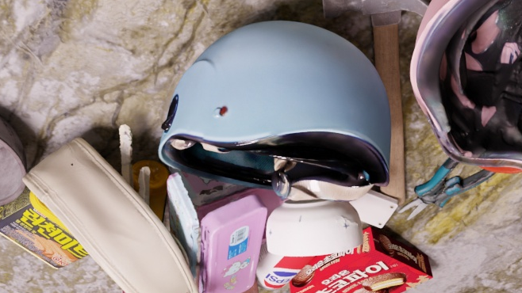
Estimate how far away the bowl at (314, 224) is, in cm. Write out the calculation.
Opposite edges: (265, 232), (361, 227)
Physical size across the line of sight ≈ 10.5 cm
Apparent size = sqrt((361 - 265)^2 + (232 - 227)^2) = 96 px
Focal length ≈ 730 px
Distance = focal length * physical size / apparent size = 730 * 10.5 / 96 = 79.8 cm
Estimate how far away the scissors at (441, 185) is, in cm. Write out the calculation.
Opposite edges: (409, 218), (488, 170)
Physical size across the line of sight ≈ 11.8 cm
Apparent size = sqrt((488 - 409)^2 + (218 - 170)^2) = 92 px
Distance = focal length * physical size / apparent size = 730 * 11.8 / 92 = 93.6 cm
